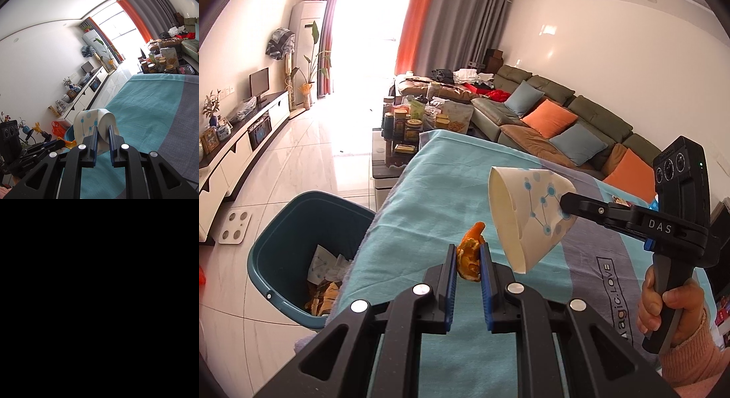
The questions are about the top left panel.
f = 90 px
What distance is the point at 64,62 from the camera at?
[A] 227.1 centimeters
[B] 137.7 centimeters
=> A
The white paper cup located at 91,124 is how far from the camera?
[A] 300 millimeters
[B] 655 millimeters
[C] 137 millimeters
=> C
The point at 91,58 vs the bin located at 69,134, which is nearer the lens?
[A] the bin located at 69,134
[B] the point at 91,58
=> A
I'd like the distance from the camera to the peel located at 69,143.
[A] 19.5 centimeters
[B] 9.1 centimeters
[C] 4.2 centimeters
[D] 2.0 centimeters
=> A
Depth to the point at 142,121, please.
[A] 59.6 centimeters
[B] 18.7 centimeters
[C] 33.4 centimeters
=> B
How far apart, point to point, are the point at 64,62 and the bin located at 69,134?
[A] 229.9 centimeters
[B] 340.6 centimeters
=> A
